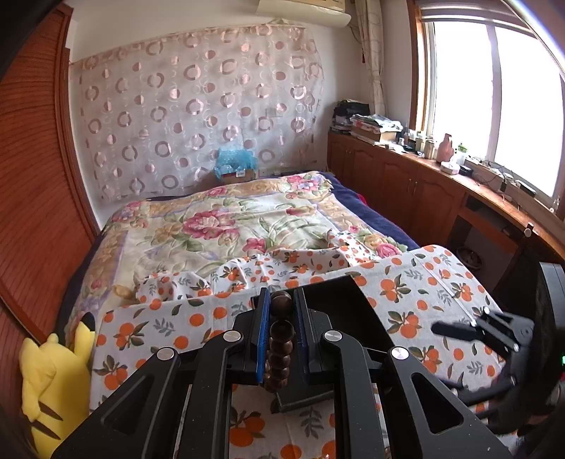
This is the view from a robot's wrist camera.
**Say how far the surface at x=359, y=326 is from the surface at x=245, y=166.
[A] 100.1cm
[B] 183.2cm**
[B] 183.2cm

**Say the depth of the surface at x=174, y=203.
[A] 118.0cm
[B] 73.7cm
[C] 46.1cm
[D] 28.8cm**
[A] 118.0cm

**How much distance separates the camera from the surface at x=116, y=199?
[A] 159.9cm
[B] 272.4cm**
[A] 159.9cm

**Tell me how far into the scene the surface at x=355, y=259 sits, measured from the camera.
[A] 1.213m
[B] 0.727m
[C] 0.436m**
[B] 0.727m

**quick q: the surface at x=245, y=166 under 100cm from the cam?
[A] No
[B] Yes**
[A] No

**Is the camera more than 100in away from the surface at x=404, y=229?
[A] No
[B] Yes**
[A] No

